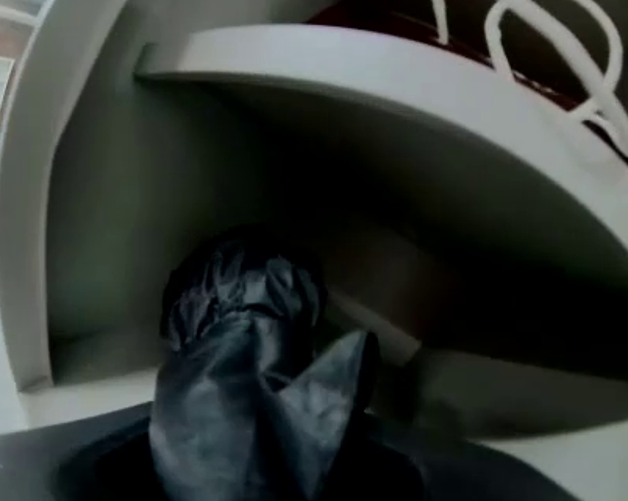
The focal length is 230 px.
[request] If I'm looking through this camera, how far away is the shelf @ 411,88? No need to be exact. Reply in plain English.
[reply] Maybe 6 centimetres.
[request] Tell me the distance from the viewpoint to the point at 411,350. No need to be exact. Reply in plain English.
[reply] Somewhere near 38 centimetres.
[request] For this image, determine the depth of the point at 358,275. No need to be exact. Reply in plain English.
[reply] I'd say 40 centimetres.
[request] Please tell me the depth of the point at 442,420 as seen from the camera. No need to be exact. Reply in plain English.
[reply] Somewhere near 21 centimetres.
[request] How much further from the lens than the point at 453,350 is the point at 396,361? No need to be exact. Reply in plain English.
[reply] The gap is 9 centimetres.
[request] Next, the distance between the point at 453,350 and the shelf @ 411,88. No need to be exact. Reply in plain English.
[reply] The distance is about 33 centimetres.
[request] Camera distance of the point at 410,292? No need to be exact. Reply in plain English.
[reply] About 39 centimetres.
[request] depth of the point at 410,316
No need to be exact. Reply in plain English.
[reply] The camera is 39 centimetres from the point at 410,316.
